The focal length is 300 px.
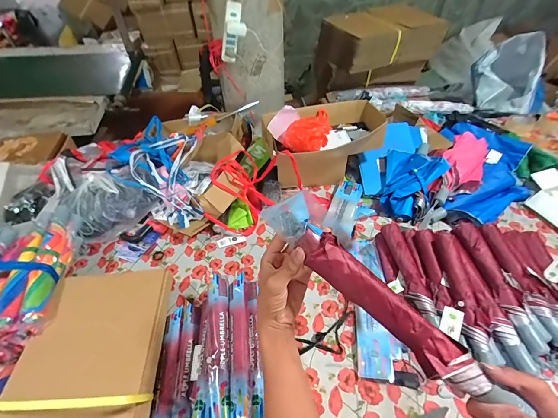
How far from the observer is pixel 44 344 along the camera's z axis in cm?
67.2

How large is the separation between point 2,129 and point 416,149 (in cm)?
176.6

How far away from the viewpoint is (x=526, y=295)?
710mm

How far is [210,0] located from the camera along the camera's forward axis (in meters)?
1.120

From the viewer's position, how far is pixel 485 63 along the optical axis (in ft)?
4.606

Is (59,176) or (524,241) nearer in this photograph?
(524,241)

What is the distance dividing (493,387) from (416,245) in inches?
20.79

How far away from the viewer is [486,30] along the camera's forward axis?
1.649 m

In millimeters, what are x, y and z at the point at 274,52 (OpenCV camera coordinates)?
(-17, -630, 1200)

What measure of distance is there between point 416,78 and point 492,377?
1.728m

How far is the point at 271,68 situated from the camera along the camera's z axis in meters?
1.243

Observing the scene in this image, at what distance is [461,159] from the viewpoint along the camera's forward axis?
3.451 ft

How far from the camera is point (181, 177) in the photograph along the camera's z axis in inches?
41.79

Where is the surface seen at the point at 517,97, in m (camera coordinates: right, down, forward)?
(1.073, -0.504, 1.343)

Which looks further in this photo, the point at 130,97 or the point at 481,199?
the point at 130,97

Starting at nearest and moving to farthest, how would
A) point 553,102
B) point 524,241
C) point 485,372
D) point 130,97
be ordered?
1. point 485,372
2. point 524,241
3. point 553,102
4. point 130,97

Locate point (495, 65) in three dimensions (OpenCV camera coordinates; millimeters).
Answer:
(1031, -681, 1416)

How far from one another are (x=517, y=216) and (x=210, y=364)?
105.2 cm

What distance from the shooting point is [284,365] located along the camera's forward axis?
401 millimetres

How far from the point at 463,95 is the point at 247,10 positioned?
3.980 feet

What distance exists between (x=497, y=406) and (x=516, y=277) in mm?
543

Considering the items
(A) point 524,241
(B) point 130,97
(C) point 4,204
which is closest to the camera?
(A) point 524,241

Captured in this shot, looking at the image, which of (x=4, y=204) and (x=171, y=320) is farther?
(x=4, y=204)
